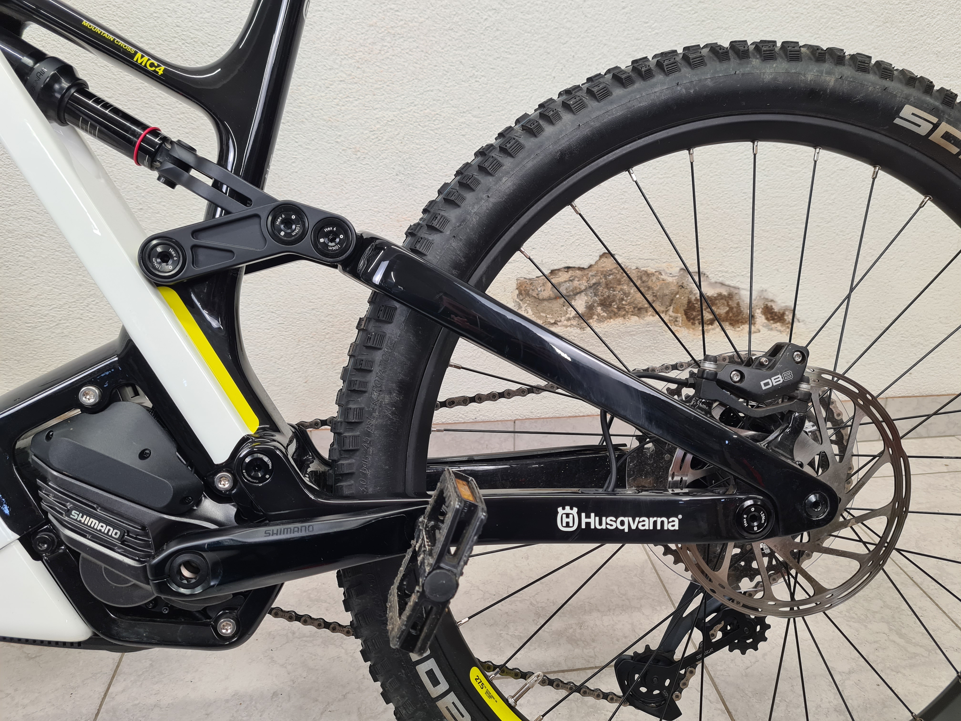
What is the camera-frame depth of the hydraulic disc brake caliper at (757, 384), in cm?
54.4
